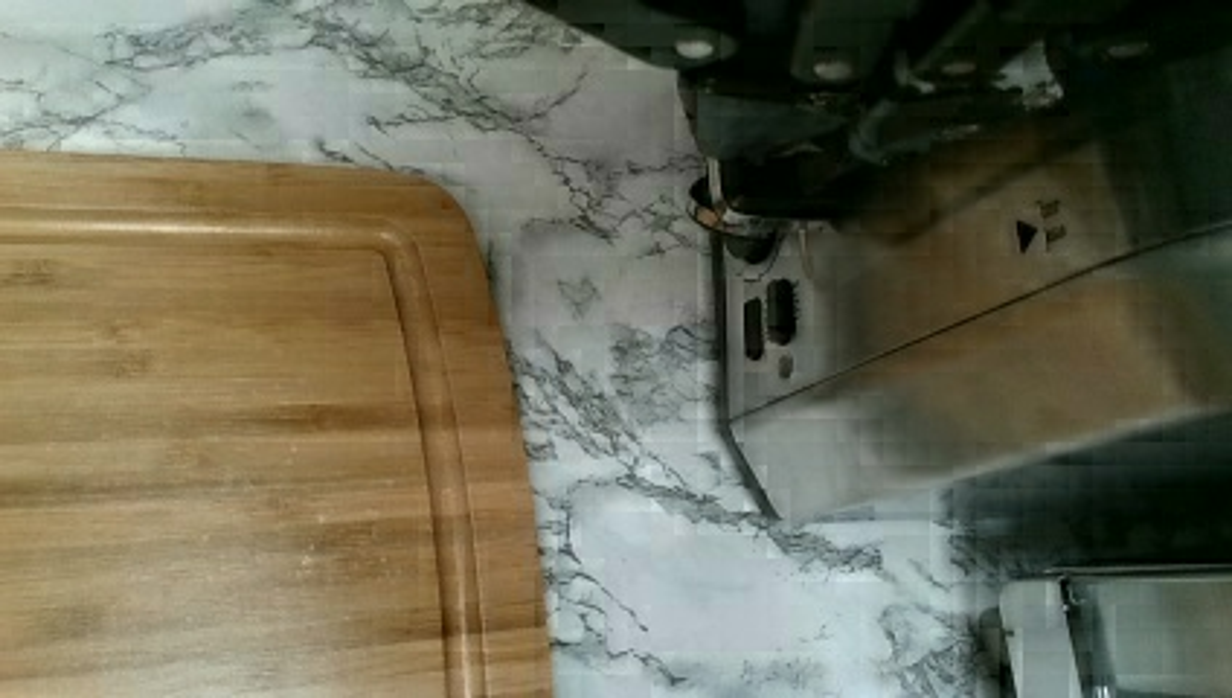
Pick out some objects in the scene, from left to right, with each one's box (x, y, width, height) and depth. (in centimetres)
wooden cutting board: [0, 154, 549, 544], 21.9 cm
stainless steel toaster: [715, 49, 517, 472], 14.3 cm

